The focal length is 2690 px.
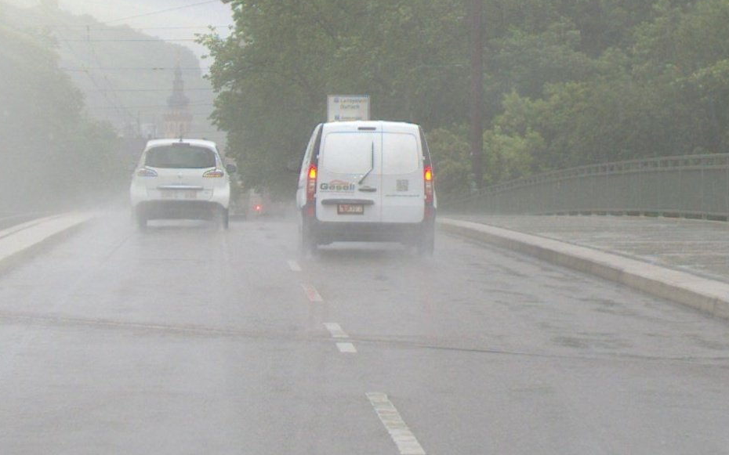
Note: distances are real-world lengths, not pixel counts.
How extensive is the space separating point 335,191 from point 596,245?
356 cm

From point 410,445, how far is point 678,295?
13.2m

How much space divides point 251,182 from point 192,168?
45.8 inches

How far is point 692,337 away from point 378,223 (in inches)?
535

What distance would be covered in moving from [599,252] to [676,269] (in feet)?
14.3

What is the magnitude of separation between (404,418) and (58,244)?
19999 millimetres

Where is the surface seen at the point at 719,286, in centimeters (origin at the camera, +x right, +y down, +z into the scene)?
(327, 54, 2497)

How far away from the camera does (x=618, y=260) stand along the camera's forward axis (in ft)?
101

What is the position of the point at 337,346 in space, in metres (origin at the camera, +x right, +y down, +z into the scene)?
(-0.20, 0.85, 19.42)

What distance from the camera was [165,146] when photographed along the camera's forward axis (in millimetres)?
47654

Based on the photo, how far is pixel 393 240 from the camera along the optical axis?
3433 centimetres

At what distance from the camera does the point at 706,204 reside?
51828 millimetres

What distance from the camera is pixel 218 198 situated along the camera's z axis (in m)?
47.5

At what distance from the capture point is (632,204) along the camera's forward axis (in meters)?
61.3

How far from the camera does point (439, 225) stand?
34.2 m

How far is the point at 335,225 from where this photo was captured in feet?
111

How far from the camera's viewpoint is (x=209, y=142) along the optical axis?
47691 millimetres

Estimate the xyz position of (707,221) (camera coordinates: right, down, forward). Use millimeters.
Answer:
(6527, -116, 51589)
